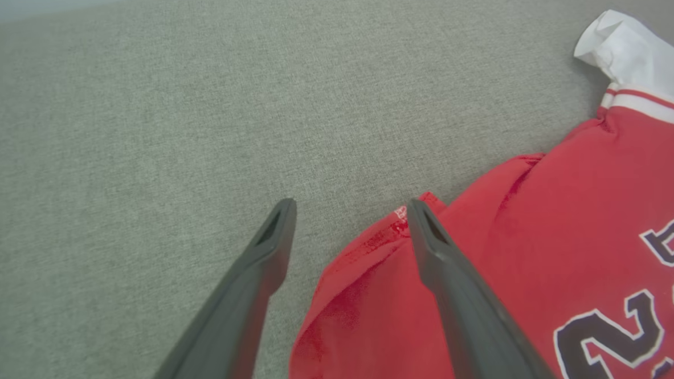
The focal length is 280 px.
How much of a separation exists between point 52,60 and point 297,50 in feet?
0.538

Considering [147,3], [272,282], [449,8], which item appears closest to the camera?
[272,282]

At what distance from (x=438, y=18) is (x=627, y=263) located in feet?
0.723

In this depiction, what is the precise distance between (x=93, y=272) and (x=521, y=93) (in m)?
0.293

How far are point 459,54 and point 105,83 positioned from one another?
0.812 feet

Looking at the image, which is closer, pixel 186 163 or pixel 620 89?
pixel 186 163

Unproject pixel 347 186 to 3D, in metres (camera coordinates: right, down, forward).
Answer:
(0.007, -0.002, 0.162)

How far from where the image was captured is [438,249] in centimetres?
8.2

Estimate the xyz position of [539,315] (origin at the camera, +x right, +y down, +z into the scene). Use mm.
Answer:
(115, 71, 148)

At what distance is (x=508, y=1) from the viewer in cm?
25.2

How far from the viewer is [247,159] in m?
0.161

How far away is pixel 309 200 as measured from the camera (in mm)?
156

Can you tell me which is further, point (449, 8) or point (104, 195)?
point (449, 8)

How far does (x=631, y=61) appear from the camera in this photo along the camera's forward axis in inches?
7.70

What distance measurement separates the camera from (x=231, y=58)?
19.0 centimetres

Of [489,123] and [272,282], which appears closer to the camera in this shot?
[272,282]

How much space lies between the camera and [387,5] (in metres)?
0.231

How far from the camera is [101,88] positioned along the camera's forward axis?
0.172 m

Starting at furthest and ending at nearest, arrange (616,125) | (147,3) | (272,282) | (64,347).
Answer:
(147,3)
(616,125)
(64,347)
(272,282)

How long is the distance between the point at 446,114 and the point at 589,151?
0.096m

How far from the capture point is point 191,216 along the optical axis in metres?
0.146

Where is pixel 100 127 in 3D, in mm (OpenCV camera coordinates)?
(-139, -37, 161)

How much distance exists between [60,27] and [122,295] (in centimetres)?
20.4
